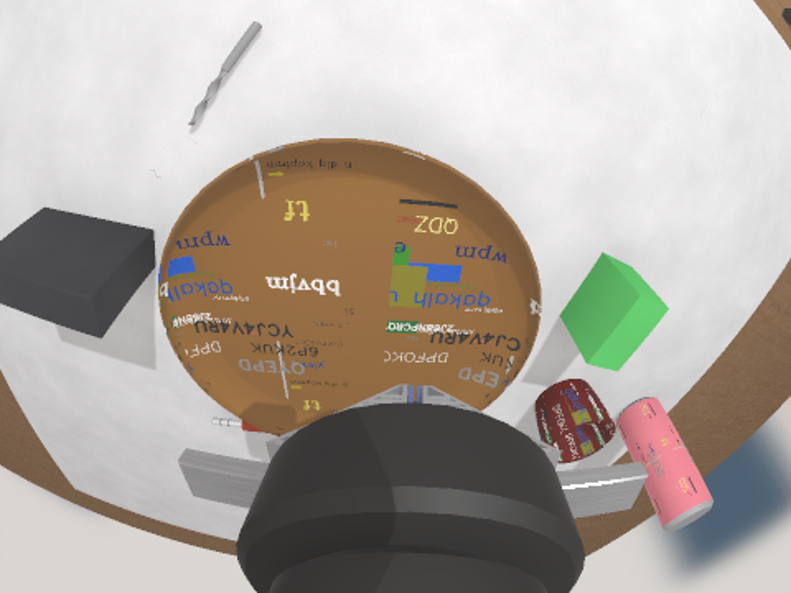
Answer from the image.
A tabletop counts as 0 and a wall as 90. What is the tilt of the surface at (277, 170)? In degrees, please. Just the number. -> 22
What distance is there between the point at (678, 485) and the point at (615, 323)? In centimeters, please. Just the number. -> 19.1
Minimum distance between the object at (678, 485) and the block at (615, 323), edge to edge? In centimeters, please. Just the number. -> 13.9
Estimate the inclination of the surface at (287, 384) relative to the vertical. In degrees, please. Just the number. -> 90
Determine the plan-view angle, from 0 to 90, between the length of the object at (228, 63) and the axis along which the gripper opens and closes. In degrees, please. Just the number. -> 48
